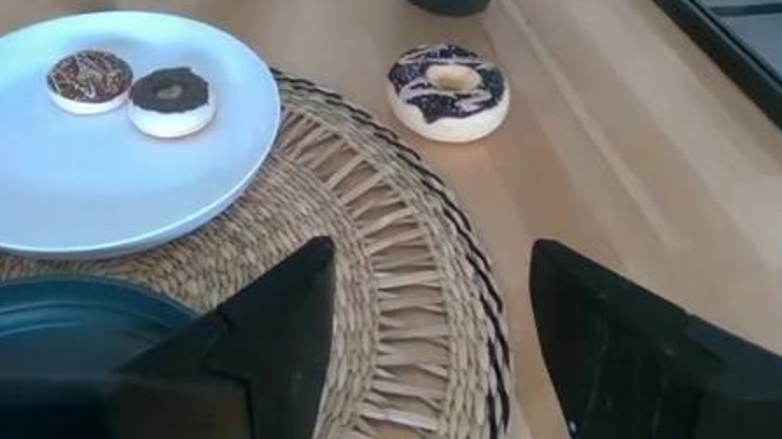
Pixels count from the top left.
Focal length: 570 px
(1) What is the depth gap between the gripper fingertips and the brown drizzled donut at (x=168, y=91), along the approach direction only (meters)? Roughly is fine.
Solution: 0.24 meters.
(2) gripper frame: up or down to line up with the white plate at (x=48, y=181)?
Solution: Down.
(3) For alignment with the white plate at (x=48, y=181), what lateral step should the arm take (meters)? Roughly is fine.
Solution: Left 0.20 meters.
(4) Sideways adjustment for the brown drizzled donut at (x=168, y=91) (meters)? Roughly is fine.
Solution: Left 0.14 meters.
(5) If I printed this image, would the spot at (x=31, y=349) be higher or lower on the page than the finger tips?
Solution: Lower.
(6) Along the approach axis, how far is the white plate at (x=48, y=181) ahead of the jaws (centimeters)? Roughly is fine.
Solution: 19 centimeters.
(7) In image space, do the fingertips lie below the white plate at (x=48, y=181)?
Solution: Yes.
